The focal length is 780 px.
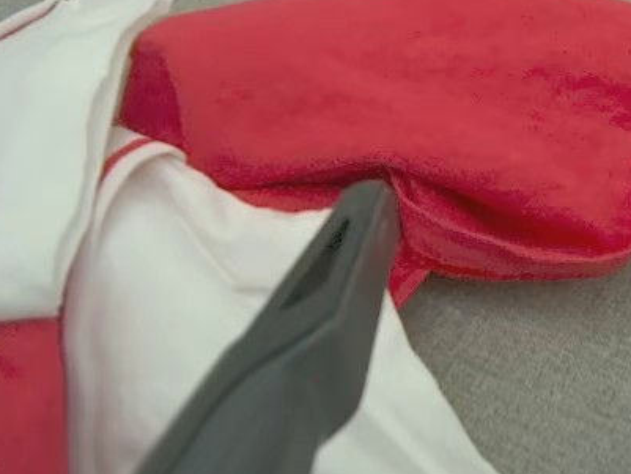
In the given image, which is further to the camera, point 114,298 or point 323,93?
point 323,93

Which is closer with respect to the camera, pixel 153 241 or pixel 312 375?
pixel 312 375

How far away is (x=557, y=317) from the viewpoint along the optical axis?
0.185 metres

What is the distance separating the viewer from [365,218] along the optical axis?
10.3cm

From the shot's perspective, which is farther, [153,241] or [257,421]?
[153,241]

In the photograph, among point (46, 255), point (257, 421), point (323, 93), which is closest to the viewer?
point (257, 421)

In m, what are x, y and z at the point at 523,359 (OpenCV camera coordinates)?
(0.048, 0.029, 0.180)

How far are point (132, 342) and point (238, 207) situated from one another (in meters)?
0.037

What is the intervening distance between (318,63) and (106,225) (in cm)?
6.2

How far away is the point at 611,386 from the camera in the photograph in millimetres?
170

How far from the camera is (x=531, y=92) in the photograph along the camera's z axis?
0.188 m

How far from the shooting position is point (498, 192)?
0.175 meters

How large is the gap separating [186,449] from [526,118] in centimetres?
13.3

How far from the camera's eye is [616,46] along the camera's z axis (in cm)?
18.9

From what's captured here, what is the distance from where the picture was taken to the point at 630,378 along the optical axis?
0.169 metres

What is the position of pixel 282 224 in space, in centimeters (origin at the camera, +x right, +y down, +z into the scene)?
(-0.7, -0.3, 17.9)

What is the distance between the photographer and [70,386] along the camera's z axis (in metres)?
0.165

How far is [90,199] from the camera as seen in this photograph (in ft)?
0.559

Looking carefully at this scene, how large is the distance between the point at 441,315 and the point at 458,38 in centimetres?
7.0

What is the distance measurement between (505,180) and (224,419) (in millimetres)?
111

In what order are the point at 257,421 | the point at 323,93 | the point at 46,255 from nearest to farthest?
the point at 257,421
the point at 46,255
the point at 323,93

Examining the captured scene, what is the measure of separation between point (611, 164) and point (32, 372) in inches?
4.95

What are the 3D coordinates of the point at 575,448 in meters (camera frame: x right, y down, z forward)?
(0.054, 0.045, 0.163)
